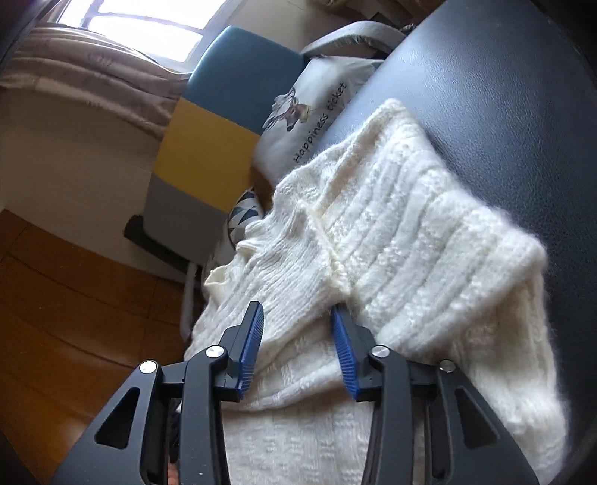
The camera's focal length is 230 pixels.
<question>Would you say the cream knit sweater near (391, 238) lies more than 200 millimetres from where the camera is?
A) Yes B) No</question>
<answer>B</answer>
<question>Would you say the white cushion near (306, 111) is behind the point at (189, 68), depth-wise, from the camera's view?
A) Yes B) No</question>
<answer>B</answer>
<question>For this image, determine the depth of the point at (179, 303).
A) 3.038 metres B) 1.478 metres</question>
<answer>B</answer>
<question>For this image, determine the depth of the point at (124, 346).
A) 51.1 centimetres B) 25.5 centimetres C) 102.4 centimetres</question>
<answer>C</answer>
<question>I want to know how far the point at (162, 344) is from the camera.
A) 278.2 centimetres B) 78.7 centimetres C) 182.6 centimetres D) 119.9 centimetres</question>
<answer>D</answer>
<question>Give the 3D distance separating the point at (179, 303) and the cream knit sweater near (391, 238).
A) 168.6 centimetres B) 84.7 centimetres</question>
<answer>A</answer>
